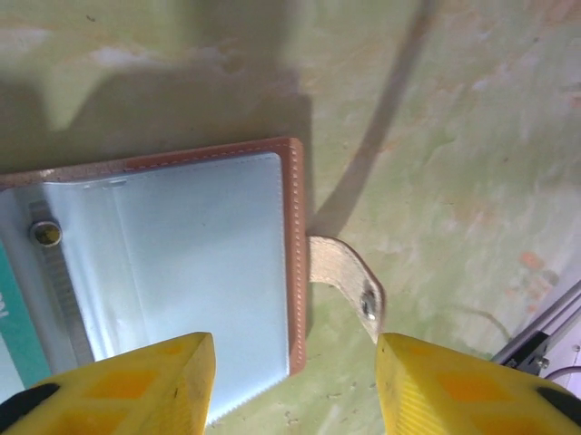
Prompt: Estimate depth: the surface at <73, 384>. Measure in inches. Format: JSON
Response: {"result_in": 2.6}

Prompt: Locate the green table and estimate the distance from the camera (inches). Format: JSON
Response: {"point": [472, 135], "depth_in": 7.9}

Prompt: How far does the camera sit from the surface at <98, 318>? Measure in inches. Format: JSON
Response: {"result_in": 3.7}

